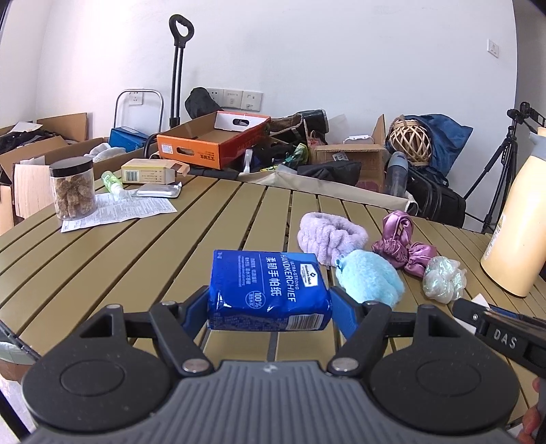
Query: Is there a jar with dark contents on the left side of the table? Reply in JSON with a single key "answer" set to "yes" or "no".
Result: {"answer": "yes"}
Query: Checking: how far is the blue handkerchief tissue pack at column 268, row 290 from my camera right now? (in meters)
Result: 0.133 m
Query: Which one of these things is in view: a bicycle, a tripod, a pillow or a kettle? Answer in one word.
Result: Tripod
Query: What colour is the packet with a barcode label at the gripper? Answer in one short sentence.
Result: The packet is blue.
